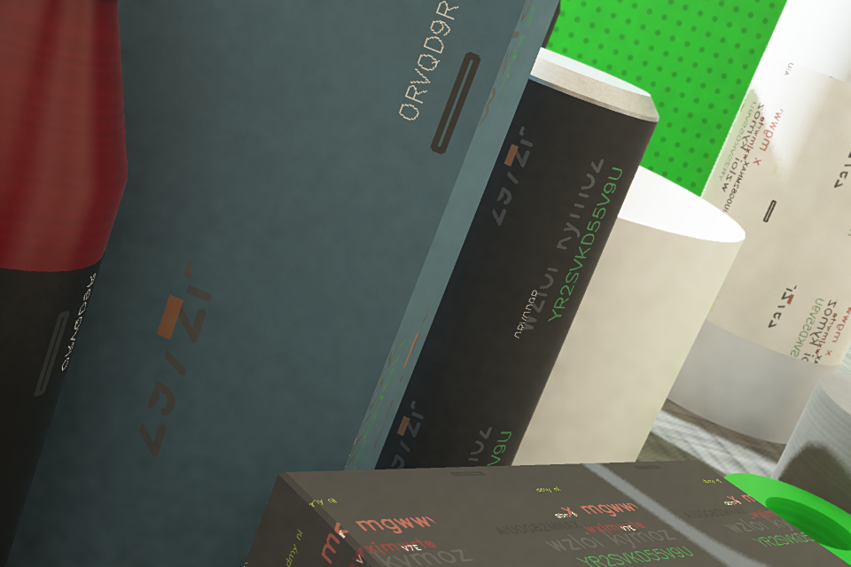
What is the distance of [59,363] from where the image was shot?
0.695ft

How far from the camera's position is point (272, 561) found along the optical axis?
8.15 inches

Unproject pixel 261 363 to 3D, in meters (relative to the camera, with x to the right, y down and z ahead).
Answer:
(-0.030, 0.015, 0.232)

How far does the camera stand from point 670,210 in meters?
0.494

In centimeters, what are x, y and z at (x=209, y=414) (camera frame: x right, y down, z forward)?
(-4.0, 2.4, 23.6)

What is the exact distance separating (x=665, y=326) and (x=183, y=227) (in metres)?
0.211

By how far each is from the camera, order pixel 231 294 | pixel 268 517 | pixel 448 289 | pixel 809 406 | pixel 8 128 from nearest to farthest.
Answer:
pixel 8 128, pixel 268 517, pixel 231 294, pixel 448 289, pixel 809 406

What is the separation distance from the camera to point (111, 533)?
0.803ft

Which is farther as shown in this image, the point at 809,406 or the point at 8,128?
the point at 809,406

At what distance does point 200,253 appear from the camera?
0.230 m

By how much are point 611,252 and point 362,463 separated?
138mm

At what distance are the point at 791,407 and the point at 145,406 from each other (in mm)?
385

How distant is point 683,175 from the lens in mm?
2805

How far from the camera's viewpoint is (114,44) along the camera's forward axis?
0.201 metres

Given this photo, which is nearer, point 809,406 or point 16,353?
point 16,353

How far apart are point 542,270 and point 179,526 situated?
0.106 m

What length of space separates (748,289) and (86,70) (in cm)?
39.9

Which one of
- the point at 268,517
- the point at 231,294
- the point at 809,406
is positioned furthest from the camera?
the point at 809,406

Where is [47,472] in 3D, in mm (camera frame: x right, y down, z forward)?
(-73, 37, 245)

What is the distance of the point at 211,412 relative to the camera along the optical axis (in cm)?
23.6

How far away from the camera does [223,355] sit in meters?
0.233

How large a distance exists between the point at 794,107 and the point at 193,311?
36.7cm
